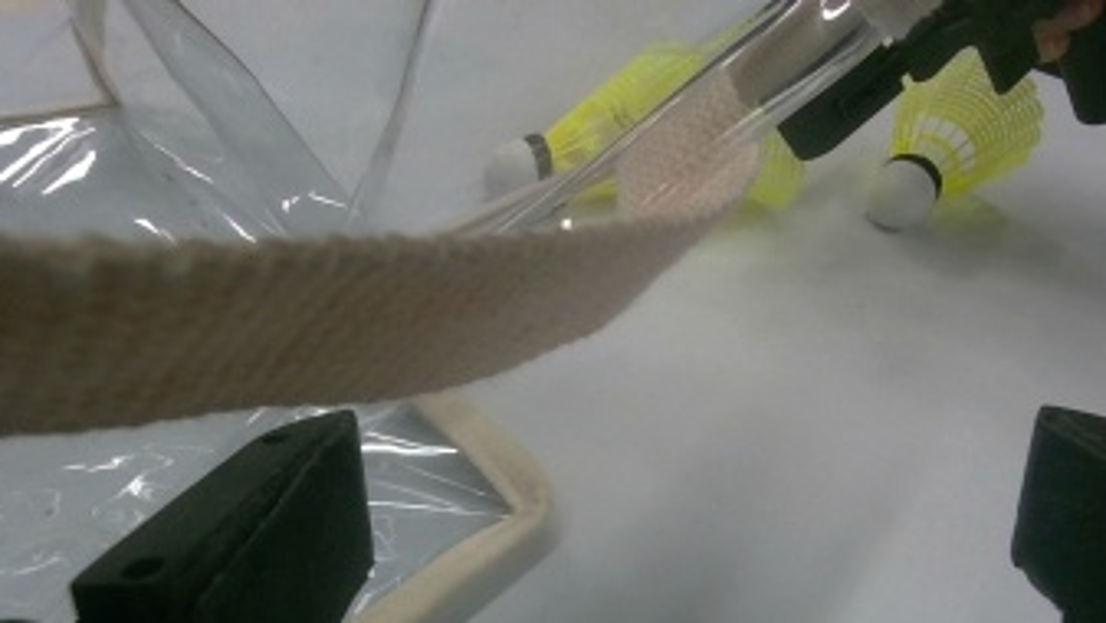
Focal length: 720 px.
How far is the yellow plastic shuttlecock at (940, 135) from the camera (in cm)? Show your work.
Physical size ≈ 7.6 cm
Endpoints: (877, 171), (1032, 85)
Size in pixels = √((1032 - 877)² + (171 - 85)²) = 177 px
Depth = focal length · physical size / size in pixels = 720 · 7.6 / 177 = 30.9 cm
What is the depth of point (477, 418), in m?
0.174
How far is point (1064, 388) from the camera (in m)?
0.243
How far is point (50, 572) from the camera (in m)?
0.138
